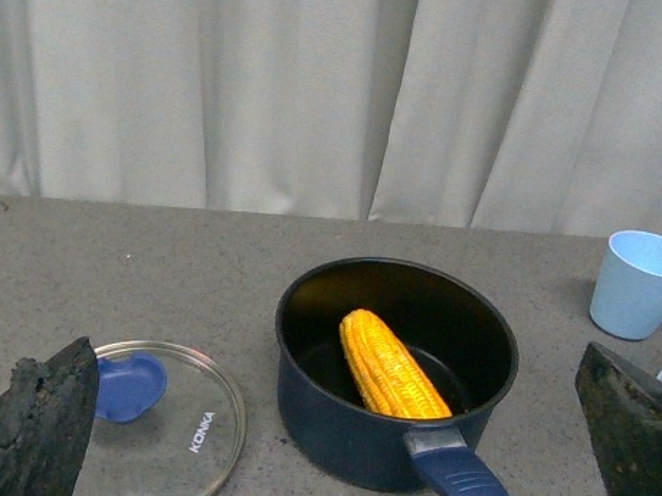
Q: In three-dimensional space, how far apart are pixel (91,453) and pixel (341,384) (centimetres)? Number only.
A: 19.9
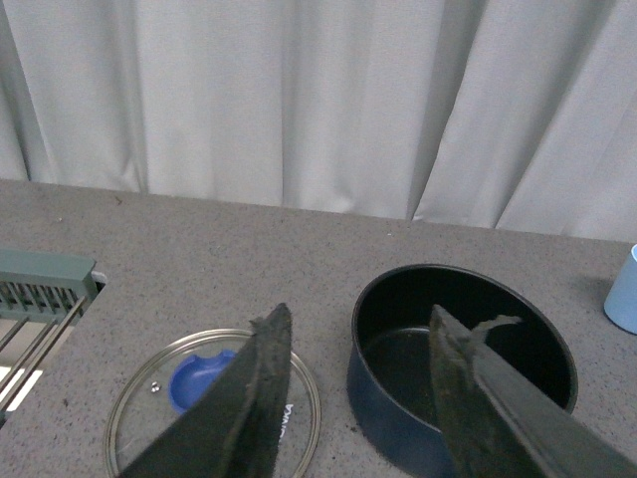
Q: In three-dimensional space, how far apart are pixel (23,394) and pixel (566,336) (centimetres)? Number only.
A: 57.3
